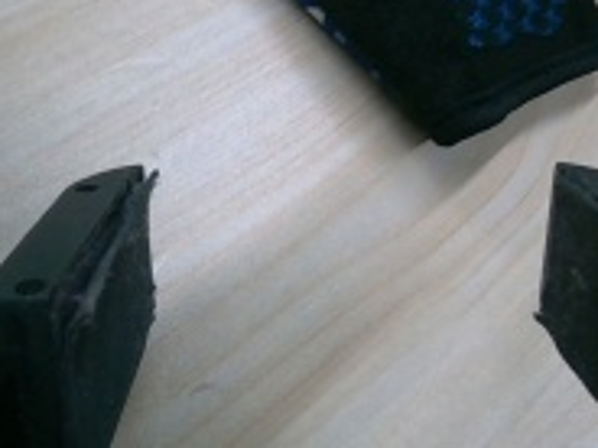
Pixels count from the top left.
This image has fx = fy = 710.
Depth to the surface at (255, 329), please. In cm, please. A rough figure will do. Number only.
13
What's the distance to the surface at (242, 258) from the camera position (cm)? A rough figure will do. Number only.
13
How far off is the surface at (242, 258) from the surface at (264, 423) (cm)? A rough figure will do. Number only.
3
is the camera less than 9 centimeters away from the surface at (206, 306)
No.
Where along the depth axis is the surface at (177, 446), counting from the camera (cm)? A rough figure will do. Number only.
12
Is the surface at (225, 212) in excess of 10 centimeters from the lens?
Yes.
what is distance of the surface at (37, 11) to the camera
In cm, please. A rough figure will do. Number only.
14
